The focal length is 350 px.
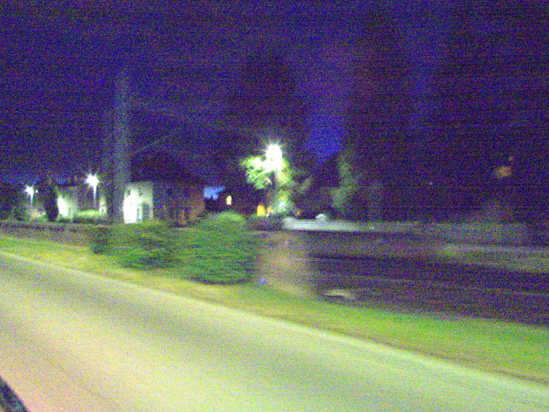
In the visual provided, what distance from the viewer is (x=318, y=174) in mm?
44994

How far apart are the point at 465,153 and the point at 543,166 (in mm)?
3424

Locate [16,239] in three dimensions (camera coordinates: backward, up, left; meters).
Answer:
(-17.80, -1.68, 13.49)

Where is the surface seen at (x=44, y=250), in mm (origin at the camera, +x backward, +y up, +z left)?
(-12503, -1583, 8421)

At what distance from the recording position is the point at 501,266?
11.0m

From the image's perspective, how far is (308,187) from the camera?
2799cm

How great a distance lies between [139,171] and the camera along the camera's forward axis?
4709 cm

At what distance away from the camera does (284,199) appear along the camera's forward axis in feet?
100

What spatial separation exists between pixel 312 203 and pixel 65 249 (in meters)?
33.5

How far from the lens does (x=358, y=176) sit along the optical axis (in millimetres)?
21622

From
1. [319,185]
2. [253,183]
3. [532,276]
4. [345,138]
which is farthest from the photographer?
[319,185]

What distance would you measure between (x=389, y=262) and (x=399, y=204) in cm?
893

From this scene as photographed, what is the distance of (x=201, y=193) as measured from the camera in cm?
4892

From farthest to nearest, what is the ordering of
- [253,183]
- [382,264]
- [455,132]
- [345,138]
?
[253,183]
[345,138]
[455,132]
[382,264]

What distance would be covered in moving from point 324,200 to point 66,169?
90.3 ft

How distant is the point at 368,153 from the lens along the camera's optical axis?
68.8ft

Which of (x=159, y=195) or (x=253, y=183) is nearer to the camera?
(x=253, y=183)

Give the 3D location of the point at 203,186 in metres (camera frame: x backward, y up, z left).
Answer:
(-48.51, 2.66, 9.97)

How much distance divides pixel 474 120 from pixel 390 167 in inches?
195

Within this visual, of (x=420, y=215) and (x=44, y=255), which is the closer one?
(x=44, y=255)

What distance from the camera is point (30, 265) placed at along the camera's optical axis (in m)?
9.72

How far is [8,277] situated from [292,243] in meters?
6.78

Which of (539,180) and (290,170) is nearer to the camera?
(539,180)
